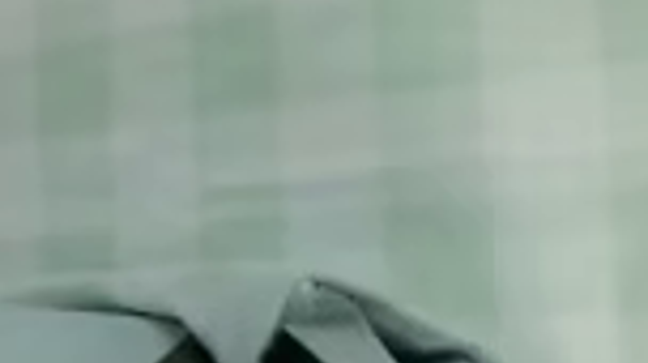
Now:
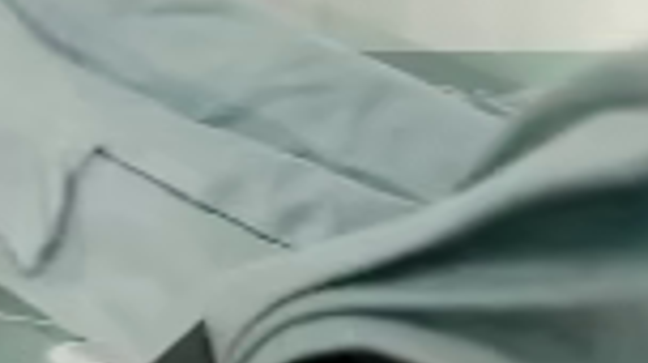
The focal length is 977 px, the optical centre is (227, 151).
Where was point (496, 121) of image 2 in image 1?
out of view
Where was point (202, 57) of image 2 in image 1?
out of view
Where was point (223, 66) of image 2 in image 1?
out of view
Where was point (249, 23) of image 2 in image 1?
out of view
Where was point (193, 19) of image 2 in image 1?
out of view
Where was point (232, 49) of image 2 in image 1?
out of view
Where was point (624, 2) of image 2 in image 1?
out of view
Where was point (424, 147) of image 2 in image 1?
out of view
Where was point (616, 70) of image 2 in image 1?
out of view
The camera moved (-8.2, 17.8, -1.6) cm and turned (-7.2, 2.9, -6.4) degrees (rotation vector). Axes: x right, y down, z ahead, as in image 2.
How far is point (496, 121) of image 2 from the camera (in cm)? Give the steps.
Match in image 1: out of view, so can't triangulate
Depth ≈ 37.9 cm
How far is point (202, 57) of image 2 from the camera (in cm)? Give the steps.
Match in image 1: out of view, so can't triangulate
Depth ≈ 42.4 cm
